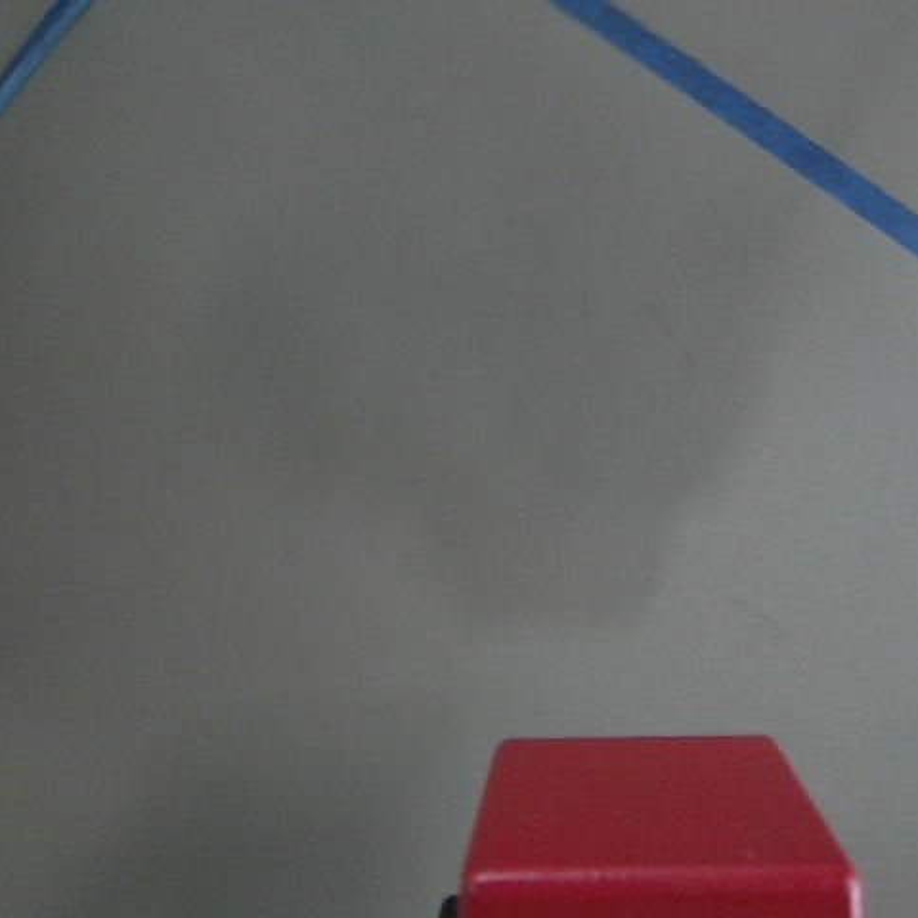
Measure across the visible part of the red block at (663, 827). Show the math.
True span: about 4.7 cm
Opposite edges: (477, 827), (827, 827)
Span in pixels = 827 - 477 = 350 px
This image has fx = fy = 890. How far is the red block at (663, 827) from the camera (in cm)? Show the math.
Depth = focal length * true span / span in pixels = 890 * 4.7 / 350 = 12.0 cm
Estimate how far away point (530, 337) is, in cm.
25.6
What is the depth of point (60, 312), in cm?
25.2
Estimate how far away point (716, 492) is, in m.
0.256
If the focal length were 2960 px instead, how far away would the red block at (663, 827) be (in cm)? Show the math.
Depth = focal length * true span / span in pixels = 2960 * 4.7 / 350 = 39.7 cm
